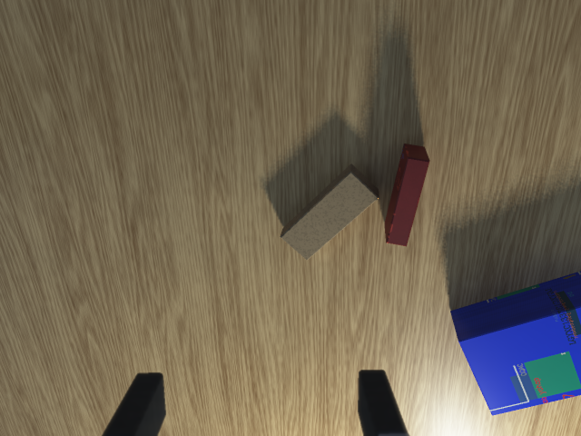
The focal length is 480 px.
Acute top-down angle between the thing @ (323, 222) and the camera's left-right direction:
48 deg
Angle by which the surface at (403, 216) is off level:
0 deg
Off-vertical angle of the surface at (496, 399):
90 deg
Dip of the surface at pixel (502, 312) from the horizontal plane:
90 deg
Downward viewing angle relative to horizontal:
63 deg
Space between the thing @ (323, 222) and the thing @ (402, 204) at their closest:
0.01 m
